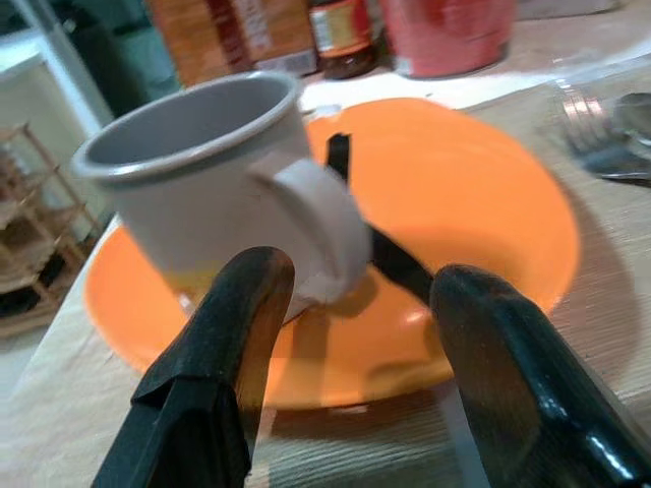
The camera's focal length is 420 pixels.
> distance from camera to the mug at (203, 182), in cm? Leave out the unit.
12.3
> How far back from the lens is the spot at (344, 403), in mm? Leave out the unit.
126
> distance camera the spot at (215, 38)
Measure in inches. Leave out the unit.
17.5
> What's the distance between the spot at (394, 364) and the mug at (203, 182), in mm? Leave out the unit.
83
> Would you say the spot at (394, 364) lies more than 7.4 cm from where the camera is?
yes
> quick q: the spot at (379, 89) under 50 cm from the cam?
yes
